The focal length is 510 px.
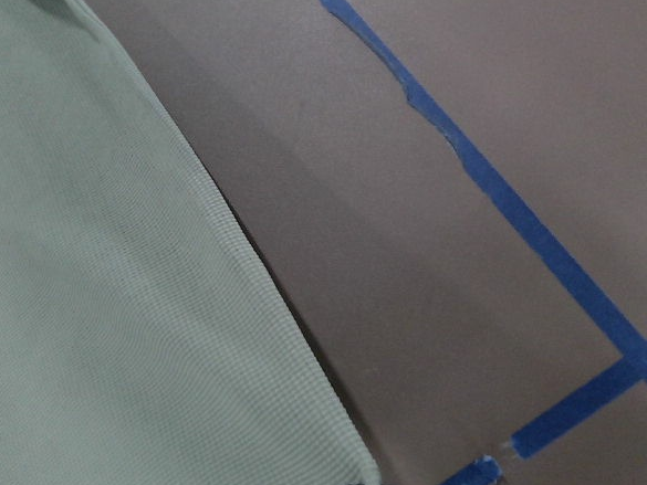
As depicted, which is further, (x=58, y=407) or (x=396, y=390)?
(x=58, y=407)

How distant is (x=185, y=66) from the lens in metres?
0.267

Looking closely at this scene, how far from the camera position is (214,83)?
0.261 metres

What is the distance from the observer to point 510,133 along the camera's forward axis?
218mm

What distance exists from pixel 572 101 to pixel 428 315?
10.9cm

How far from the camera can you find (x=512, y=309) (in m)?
0.206

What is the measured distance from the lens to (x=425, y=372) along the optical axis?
0.211 meters

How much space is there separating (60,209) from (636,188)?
270 mm

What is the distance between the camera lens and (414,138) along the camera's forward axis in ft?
0.750

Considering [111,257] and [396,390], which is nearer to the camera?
[396,390]

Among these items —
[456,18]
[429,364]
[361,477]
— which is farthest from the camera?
[456,18]

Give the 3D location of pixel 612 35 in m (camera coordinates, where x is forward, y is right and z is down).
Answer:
(0.213, 0.122, -0.087)

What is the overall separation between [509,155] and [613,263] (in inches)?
2.35

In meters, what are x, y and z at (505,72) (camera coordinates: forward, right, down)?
(0.223, 0.080, -0.075)

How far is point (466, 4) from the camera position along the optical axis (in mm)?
233

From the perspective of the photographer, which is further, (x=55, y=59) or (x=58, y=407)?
(x=55, y=59)

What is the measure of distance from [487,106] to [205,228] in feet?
0.457

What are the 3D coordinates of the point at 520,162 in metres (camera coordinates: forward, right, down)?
(0.215, 0.083, -0.034)

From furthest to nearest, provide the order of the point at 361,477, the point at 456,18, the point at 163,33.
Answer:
the point at 163,33, the point at 456,18, the point at 361,477

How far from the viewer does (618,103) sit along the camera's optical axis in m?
0.208

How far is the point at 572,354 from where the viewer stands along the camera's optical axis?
0.648 feet

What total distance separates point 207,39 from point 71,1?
0.089 m

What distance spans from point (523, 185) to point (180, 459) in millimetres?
188
